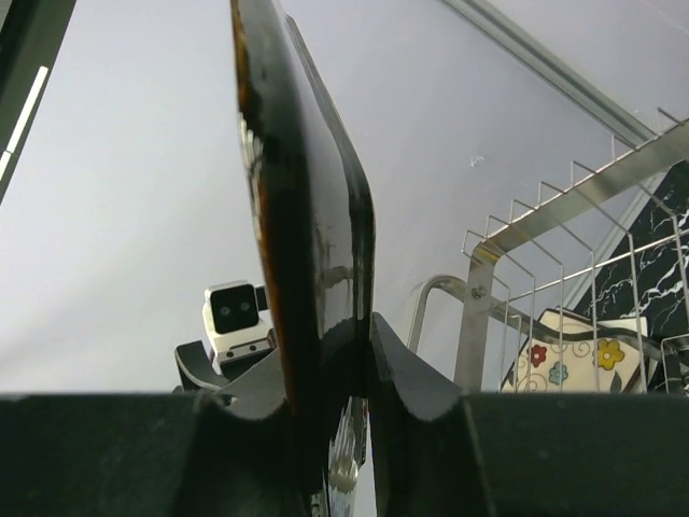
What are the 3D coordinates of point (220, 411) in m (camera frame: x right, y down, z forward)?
(-0.012, 0.013, 0.038)

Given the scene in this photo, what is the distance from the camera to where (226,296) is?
0.38 meters

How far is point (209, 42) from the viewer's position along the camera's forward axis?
64.1 cm

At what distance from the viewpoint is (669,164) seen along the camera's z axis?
0.28 metres

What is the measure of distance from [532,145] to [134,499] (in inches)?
32.58

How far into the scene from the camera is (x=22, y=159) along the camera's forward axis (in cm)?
65.2

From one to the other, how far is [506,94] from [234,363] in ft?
2.09

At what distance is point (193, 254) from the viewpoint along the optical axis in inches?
28.52

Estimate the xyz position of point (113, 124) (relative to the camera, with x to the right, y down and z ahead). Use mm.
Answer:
(-369, -217, 655)

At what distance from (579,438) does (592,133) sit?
875mm

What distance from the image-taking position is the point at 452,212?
76.2 centimetres

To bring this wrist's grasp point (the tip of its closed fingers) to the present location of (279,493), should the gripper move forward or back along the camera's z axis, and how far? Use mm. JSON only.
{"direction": "back", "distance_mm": 88}

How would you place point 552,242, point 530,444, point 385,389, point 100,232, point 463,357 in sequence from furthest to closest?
point 552,242 → point 100,232 → point 463,357 → point 385,389 → point 530,444

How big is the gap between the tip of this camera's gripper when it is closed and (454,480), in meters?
0.11

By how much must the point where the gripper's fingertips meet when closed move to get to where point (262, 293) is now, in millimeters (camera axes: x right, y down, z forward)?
(-81, 10, 255)

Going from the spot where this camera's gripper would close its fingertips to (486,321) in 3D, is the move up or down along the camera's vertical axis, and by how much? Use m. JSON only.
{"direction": "down", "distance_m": 0.034}

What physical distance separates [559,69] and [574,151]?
14.8 cm

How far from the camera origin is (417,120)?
71.1 centimetres

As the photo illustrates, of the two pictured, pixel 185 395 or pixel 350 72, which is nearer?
pixel 185 395

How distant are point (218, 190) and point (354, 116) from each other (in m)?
0.26

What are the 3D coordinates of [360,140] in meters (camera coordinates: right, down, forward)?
(0.019, -0.206, 0.708)

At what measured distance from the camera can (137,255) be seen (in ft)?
2.34

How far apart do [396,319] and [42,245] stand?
0.62 metres

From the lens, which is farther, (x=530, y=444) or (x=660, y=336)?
(x=660, y=336)

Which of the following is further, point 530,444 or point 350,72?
point 350,72

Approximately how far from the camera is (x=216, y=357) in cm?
35.8

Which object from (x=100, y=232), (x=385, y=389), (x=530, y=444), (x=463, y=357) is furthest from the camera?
(x=100, y=232)
